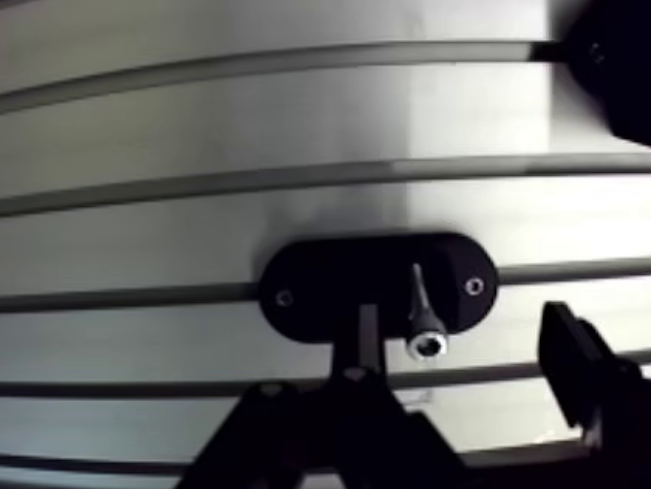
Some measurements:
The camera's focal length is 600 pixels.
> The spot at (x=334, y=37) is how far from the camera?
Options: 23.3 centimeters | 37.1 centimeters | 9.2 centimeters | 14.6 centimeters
23.3 centimeters
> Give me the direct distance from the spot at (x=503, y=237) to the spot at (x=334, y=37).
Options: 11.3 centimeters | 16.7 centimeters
11.3 centimeters
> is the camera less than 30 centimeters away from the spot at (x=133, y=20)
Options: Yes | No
Yes
